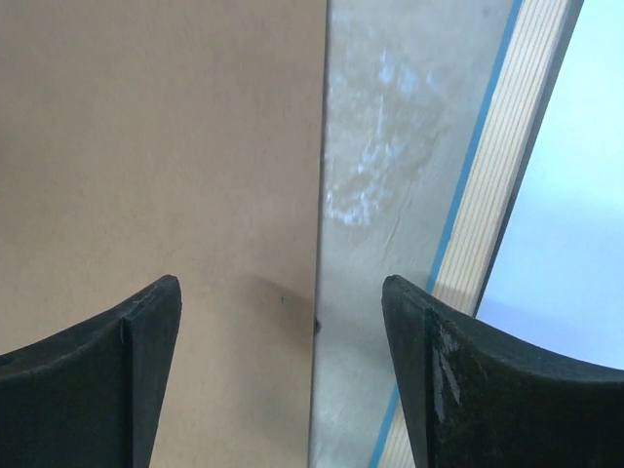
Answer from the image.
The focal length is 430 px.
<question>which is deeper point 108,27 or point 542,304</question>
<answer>point 108,27</answer>
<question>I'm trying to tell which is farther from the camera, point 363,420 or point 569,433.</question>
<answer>point 363,420</answer>
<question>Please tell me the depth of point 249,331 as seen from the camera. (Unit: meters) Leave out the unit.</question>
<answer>0.190</answer>
